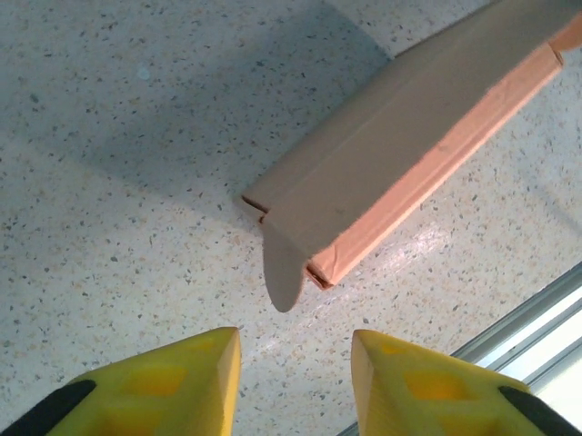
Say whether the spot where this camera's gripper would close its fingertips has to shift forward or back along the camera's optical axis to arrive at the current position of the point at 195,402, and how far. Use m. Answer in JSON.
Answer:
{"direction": "back", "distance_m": 0.034}

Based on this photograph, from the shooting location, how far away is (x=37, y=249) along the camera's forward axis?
0.21 m

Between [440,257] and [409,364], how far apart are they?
214 millimetres

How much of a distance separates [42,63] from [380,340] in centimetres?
24.0

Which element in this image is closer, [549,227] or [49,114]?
[49,114]

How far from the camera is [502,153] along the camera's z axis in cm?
26.9

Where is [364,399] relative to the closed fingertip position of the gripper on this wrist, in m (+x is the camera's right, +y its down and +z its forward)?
(0.016, 0.008, -0.011)

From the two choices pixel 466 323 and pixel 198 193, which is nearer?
pixel 198 193

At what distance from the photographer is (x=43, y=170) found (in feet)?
0.69

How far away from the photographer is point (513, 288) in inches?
11.00

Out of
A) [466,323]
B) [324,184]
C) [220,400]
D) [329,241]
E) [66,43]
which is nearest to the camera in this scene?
[220,400]

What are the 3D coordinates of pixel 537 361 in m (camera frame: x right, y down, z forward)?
(0.204, 0.119, 0.289)

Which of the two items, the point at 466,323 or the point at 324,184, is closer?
the point at 324,184

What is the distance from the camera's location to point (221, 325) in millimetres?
237

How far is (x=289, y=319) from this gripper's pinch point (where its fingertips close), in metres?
0.16

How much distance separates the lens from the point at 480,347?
0.28m

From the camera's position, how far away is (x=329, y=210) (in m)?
0.13

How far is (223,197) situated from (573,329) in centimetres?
30.7

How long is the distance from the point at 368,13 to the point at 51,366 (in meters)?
0.31

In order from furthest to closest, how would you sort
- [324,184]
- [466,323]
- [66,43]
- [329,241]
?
[466,323], [66,43], [324,184], [329,241]

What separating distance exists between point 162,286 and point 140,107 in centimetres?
11.4

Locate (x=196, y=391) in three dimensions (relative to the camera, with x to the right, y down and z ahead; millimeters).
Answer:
(-16, 30, 61)

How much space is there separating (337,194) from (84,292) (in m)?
0.18

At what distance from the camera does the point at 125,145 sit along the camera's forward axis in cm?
21.8

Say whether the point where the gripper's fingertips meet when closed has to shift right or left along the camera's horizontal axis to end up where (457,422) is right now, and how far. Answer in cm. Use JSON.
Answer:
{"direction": "right", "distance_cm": 2.6}

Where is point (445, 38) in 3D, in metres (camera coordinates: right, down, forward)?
(0.075, -0.087, 0.170)

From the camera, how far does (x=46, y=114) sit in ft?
0.68
